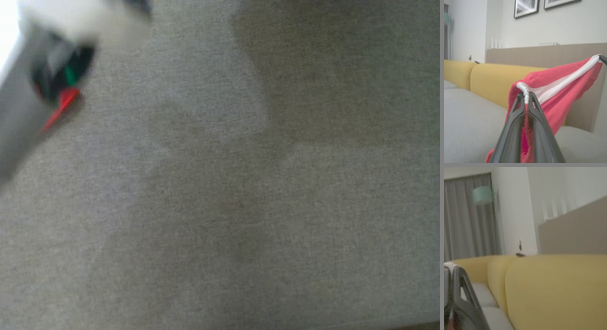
Point (533, 311) or point (476, 270): which one is farther away from the camera?
point (476, 270)

How far away from the viewer does point (567, 213) sit, in m?
1.25

Is the separation between point (496, 253) and the camera under 5.1 meters? Return a boolean.
true

What's the distance from my viewpoint to point (541, 322), in m?
0.73

